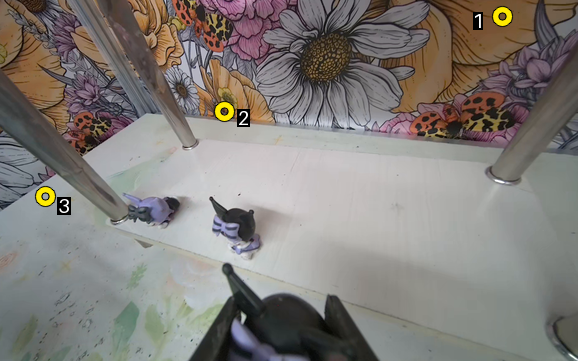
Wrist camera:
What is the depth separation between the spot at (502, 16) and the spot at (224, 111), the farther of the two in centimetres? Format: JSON {"estimate_cm": 31.5}
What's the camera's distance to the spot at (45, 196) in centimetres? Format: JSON {"estimate_cm": 45.9}
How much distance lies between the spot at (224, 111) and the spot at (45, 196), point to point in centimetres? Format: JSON {"estimate_cm": 45.9}
